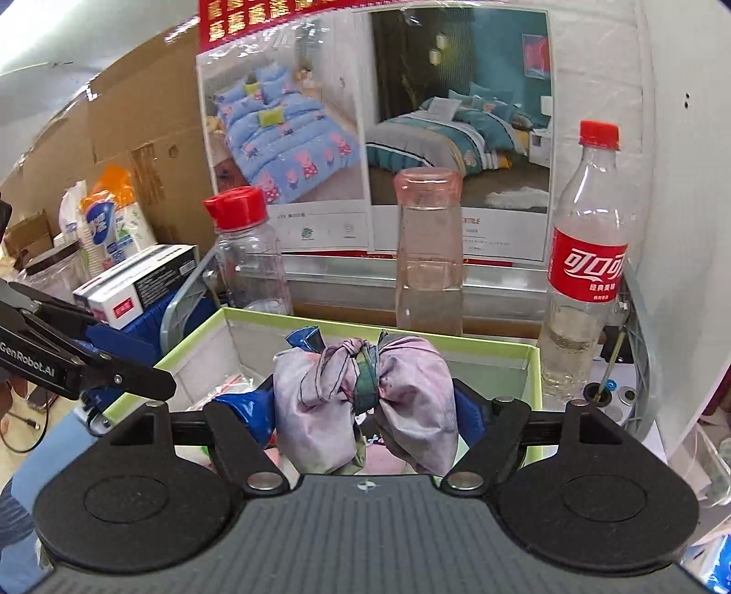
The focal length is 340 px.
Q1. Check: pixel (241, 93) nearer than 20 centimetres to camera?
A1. No

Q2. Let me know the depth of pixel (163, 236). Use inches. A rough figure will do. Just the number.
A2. 20

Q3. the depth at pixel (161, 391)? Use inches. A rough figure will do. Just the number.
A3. 6

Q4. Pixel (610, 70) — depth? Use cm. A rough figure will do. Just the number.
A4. 22

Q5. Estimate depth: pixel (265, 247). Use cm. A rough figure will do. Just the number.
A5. 31

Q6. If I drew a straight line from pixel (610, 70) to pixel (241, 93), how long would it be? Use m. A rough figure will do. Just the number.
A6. 0.42

